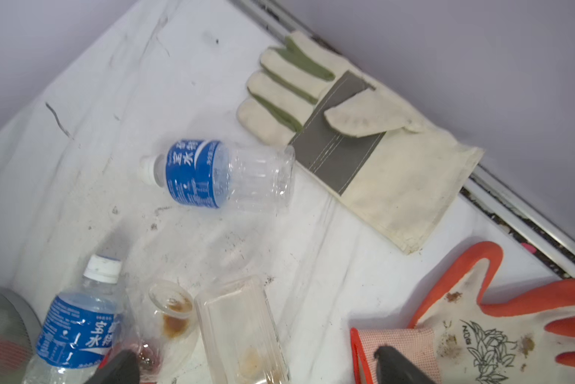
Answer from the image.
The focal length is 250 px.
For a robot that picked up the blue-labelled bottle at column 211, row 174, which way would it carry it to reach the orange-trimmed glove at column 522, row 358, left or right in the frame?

right

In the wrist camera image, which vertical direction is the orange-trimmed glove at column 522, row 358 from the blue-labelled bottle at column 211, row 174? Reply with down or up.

down

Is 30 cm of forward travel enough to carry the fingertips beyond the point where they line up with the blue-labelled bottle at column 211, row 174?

yes

